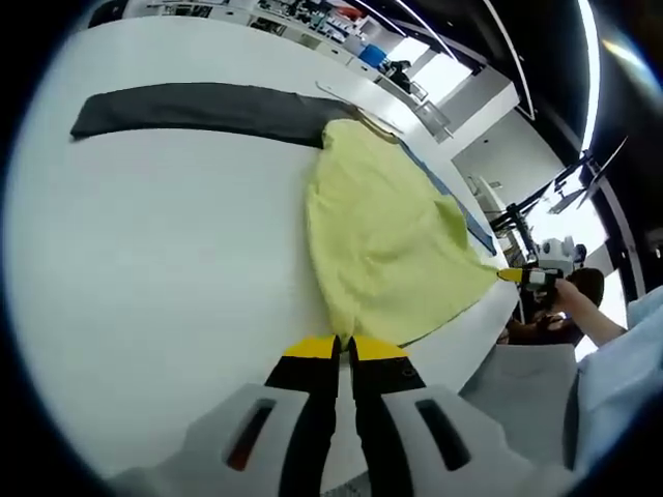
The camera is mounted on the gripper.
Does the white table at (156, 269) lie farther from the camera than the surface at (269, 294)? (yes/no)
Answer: No.
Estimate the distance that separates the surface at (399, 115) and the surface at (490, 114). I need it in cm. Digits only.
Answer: 414.7
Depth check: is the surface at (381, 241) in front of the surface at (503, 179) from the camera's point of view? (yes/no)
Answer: Yes.
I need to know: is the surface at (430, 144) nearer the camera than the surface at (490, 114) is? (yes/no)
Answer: Yes.
